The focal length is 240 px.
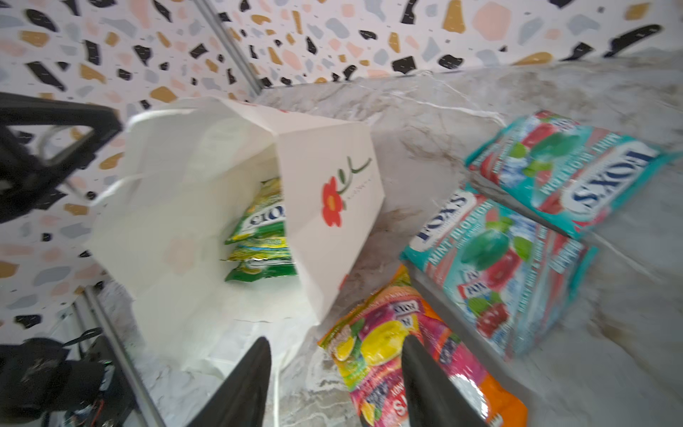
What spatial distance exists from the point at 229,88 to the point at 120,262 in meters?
0.750

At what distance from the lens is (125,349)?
0.433 metres

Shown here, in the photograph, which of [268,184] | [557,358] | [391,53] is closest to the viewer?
[557,358]

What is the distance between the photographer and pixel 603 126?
11.88 inches

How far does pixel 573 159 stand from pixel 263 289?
0.376 m

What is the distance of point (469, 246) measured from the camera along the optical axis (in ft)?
0.851

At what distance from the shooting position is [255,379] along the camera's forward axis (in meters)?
0.077

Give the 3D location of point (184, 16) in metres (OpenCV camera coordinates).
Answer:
(-0.415, -0.501, 0.651)

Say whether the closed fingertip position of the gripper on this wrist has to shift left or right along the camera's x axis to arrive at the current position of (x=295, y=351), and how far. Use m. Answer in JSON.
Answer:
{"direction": "left", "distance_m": 0.030}

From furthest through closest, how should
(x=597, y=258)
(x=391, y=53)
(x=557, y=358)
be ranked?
(x=391, y=53) > (x=597, y=258) > (x=557, y=358)

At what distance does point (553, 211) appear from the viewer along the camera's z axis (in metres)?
0.251

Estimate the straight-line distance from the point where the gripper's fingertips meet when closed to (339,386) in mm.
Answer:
221

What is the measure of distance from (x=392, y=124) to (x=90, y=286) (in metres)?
0.816

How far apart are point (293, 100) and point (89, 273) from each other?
67.4 cm

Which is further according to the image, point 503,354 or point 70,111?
point 503,354

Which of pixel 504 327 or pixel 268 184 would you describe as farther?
pixel 268 184

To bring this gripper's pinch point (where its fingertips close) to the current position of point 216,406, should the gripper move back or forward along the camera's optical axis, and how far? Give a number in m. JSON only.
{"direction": "back", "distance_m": 0.033}

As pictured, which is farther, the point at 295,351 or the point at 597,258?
the point at 597,258

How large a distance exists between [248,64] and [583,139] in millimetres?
862

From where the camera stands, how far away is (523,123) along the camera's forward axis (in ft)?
1.021

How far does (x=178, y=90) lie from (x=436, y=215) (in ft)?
2.502

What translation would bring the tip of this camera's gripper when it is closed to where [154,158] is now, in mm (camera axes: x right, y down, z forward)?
(-124, -85, 70)

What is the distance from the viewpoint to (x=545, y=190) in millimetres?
261

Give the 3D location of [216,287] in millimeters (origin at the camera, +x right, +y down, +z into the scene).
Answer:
(-146, 86, 292)

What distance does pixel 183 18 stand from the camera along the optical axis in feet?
2.127

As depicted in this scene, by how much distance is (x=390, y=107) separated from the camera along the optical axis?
492 mm

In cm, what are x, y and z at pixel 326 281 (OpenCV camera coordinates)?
(-0.7, 4.5, 16.4)
